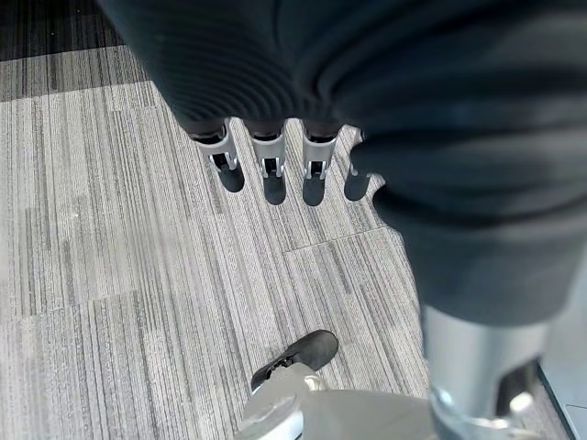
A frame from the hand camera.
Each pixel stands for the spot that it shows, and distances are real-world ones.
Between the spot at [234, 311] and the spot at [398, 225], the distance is 0.596 m.
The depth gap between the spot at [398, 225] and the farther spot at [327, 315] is 0.567 m.
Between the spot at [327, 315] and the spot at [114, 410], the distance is 0.449 m.
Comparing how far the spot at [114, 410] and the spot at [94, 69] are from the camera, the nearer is the spot at [114, 410].
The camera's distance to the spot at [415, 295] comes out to 0.676 m.
